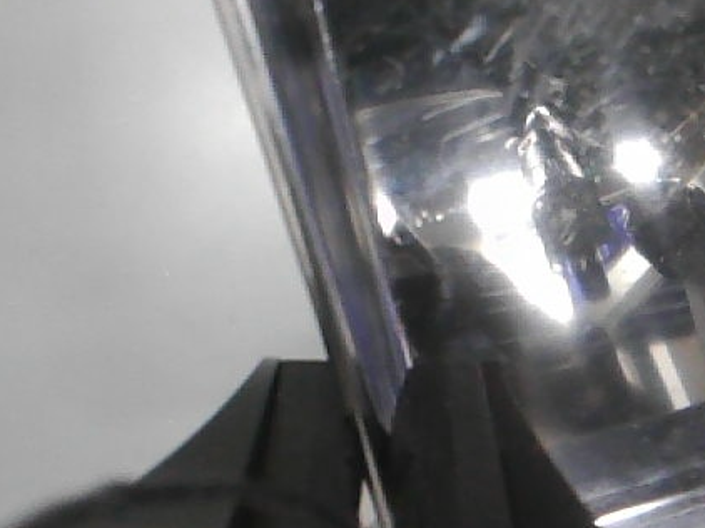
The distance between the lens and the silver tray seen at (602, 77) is 6.9 in.
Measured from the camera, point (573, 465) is 7.8 in away.
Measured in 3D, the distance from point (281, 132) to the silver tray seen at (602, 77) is 2.9 in.
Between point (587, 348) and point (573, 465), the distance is 1.1 in.
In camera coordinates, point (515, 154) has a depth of 6.9 in.
